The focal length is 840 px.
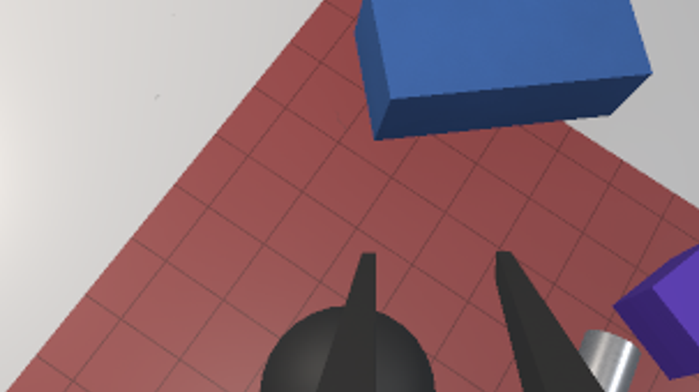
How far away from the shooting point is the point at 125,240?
1.017 ft

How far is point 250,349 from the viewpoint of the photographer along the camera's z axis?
0.302 meters

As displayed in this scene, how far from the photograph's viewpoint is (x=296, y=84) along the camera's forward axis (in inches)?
13.26

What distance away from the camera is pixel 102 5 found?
338 mm

